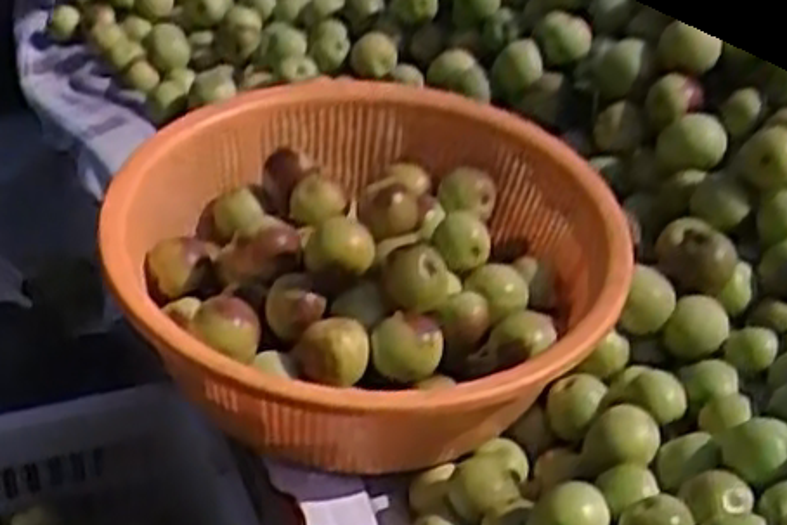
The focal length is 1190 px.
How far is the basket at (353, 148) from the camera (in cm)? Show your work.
Opposite edges: (103, 274), (633, 274)
Actual span ~ 28.3 cm
Span in pixels = 633 - 103 = 530 px
Distance = focal length * actual span / span in pixels = 1190 * 28.3 / 530 = 63.5 cm
